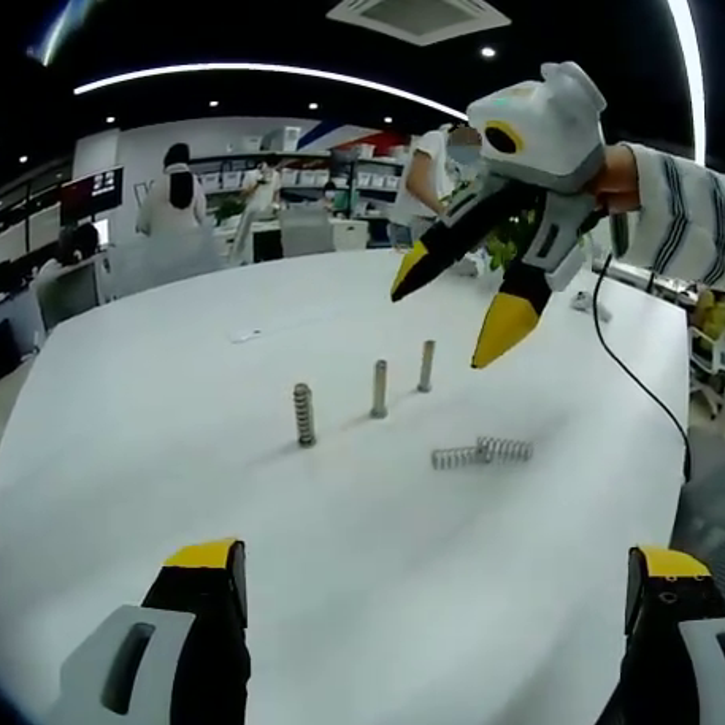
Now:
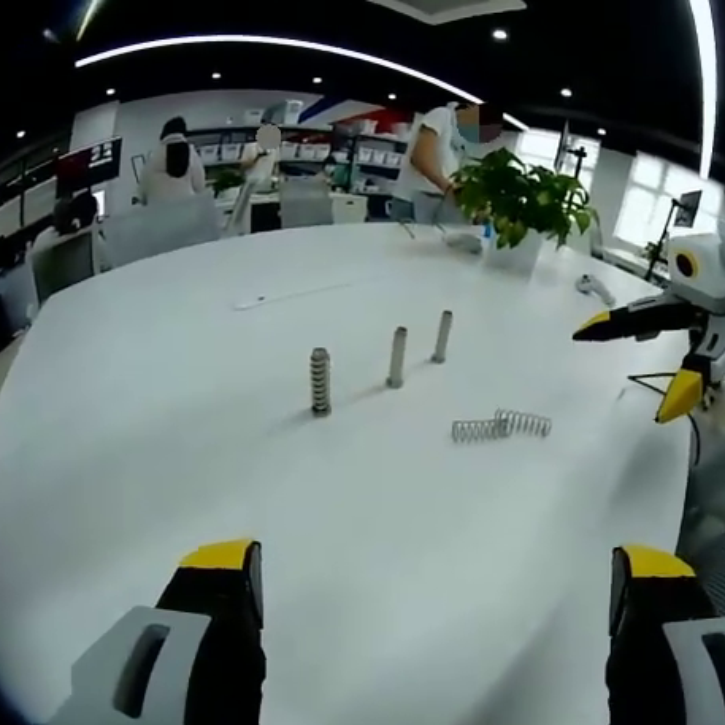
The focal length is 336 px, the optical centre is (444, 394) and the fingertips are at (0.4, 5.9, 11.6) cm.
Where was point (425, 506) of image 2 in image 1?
[404, 533]
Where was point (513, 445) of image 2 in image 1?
[495, 471]
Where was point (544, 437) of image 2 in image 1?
[526, 461]
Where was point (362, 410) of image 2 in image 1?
[348, 440]
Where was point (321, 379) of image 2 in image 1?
[304, 413]
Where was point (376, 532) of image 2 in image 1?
[355, 556]
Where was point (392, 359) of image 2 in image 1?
[375, 390]
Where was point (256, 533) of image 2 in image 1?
[240, 536]
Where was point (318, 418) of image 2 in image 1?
[304, 449]
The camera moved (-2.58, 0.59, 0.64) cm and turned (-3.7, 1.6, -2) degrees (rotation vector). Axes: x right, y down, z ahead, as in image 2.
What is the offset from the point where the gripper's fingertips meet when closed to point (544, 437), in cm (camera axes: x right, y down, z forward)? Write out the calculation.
In image 1: (526, 461)
Lens distortion: small
With the camera's turn undone = (526, 461) rotated by (3.7, -1.6, 2) degrees = (513, 441)
Disparity in x = 513 - 544 = -31 px
Pixels from centre = 513 - 444 = 69 px
Depth = (focal length * move right - pixels from centre * move ahead) / disparity = (336 * (-2.58) - 69 * 0.64) / (-31) = (-866.88 - 44.16) / (-31) = -911.04 / (-31) = 29.4 cm
Right of the camera ≈ 9.1 cm
Down from the camera ≈ 3.8 cm
From the fingertips = (right, down, depth) - fingertips = (9.1, 3.8, 29.4) - (0.4, 5.9, 11.6) = (8.7, -2.1, 17.8) cm
Between the fingers? no
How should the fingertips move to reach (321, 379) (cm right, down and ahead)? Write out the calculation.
In image 1: (304, 413)
Lens distortion: too large to triangulate
Depth by eye ≈ 24.9 cm
Right of the camera ≈ -9.6 cm
Down from the camera ≈ -1.2 cm
From the fingertips = (right, down, depth) - fingertips = (-9.6, -1.2, 24.9) - (0.4, 5.9, 11.6) = (-10.0, -7.1, 13.3) cm
Between the fingers? no
